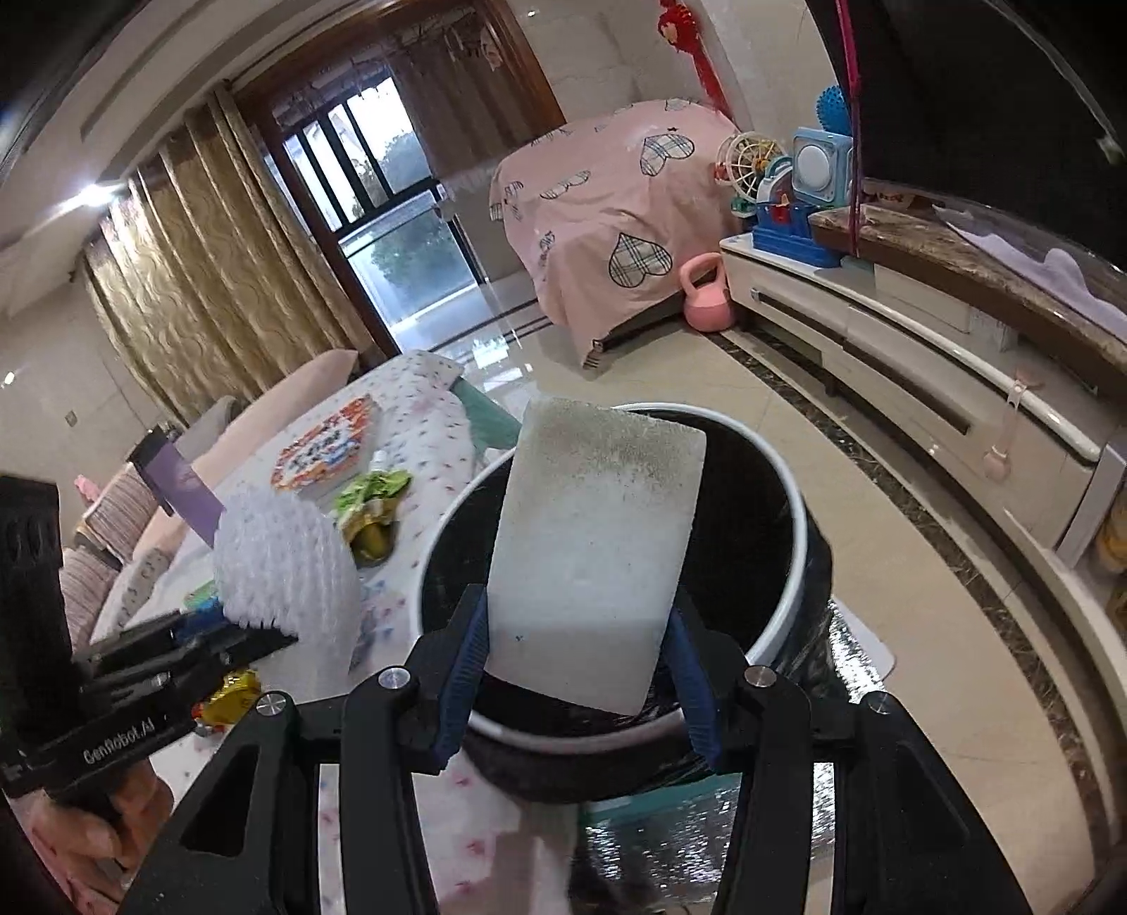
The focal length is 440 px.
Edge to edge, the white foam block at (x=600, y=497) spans 4.6 centimeters.
